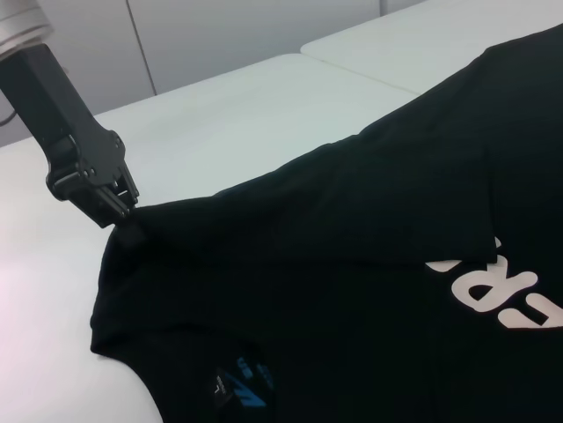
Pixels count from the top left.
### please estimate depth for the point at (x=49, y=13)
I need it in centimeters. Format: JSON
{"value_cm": 78.6}

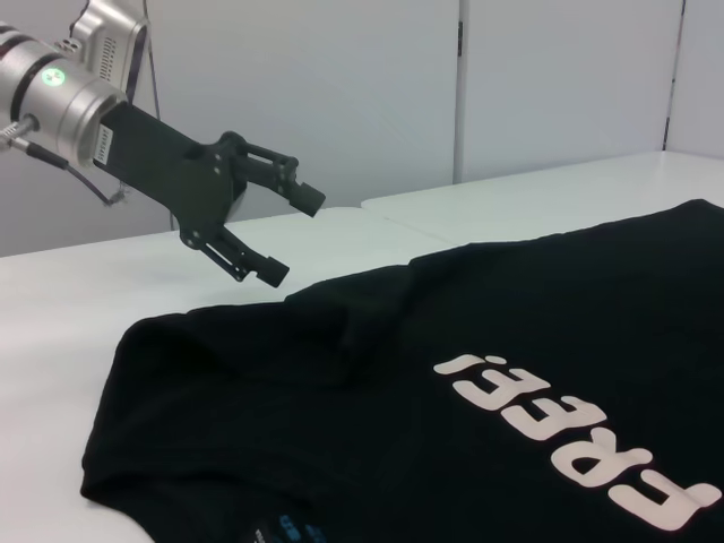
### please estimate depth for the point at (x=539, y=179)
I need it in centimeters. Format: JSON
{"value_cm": 98.6}

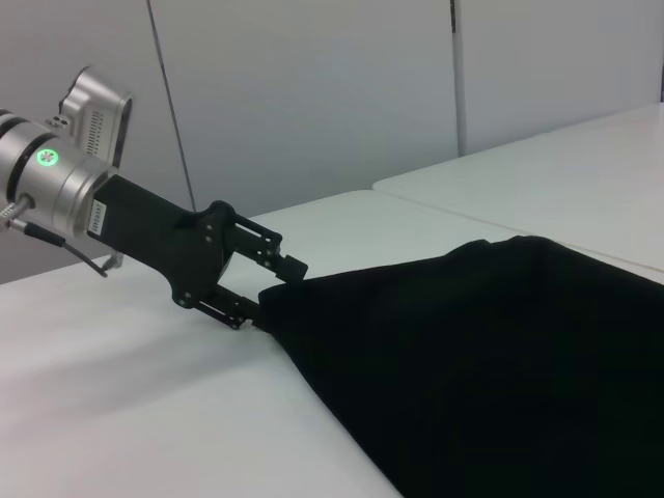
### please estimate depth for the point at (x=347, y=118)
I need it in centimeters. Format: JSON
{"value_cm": 88.1}

